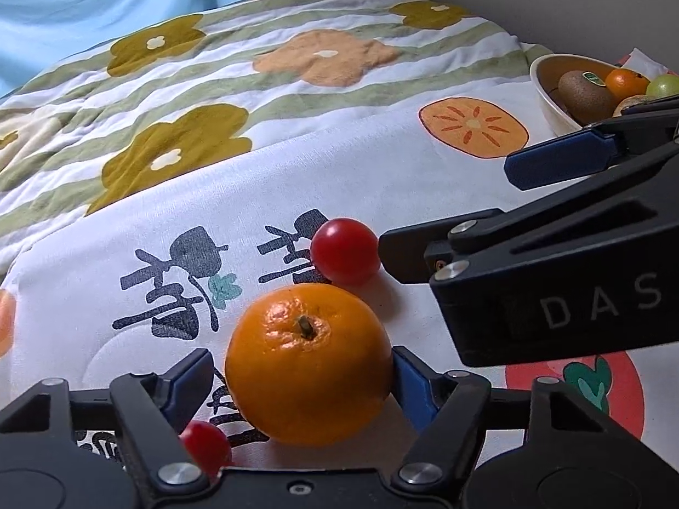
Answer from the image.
Question: Measured horizontally, which side edge of the photo is a shorter distance from the kiwi @ (584, 95): right or left?
Options: right | left
Answer: right

Question: Suppose a depth-based mist overlay is applied to the picture. Which of the kiwi @ (584, 95) or the orange @ (307, 363) would be hidden less by the mist?
Options: the kiwi | the orange
Answer: the orange

Question: Advising a photographer using on-camera flash on two matching objects: which risks being overexposed, the orange @ (307, 363) or the kiwi @ (584, 95)?
Options: the orange | the kiwi
Answer: the orange

Question: If the camera pans left, does the kiwi @ (584, 95) leave the frame earlier or later than whatever is at the centre right now?
Options: later | earlier
Answer: earlier

